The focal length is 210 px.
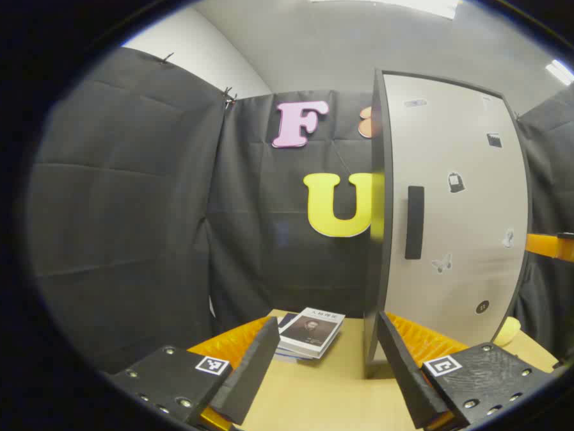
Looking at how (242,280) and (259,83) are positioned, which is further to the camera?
(259,83)

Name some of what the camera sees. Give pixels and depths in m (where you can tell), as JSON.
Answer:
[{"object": "wooden table", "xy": [323, 403]}, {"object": "dark handle", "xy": [414, 222], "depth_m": 0.320}]

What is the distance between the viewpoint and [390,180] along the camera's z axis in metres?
0.347

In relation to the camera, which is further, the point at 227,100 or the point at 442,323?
the point at 227,100

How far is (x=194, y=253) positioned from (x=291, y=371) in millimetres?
720

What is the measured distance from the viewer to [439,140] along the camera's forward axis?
12.22 inches

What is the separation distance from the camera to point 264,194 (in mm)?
984

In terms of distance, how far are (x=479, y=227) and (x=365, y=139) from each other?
0.796 meters

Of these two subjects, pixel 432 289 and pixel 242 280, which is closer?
pixel 432 289

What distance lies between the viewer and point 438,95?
30.3 centimetres

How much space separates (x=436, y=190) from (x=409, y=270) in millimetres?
189

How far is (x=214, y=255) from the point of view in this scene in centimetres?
99.0

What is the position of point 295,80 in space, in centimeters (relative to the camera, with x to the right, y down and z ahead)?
(-0.6, -204.0, 217.6)

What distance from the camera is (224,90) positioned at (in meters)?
1.124

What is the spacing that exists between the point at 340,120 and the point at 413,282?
0.972m

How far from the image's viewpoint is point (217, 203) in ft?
3.351

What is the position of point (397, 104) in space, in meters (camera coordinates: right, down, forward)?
(0.224, -0.283, 0.339)

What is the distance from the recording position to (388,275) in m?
0.351
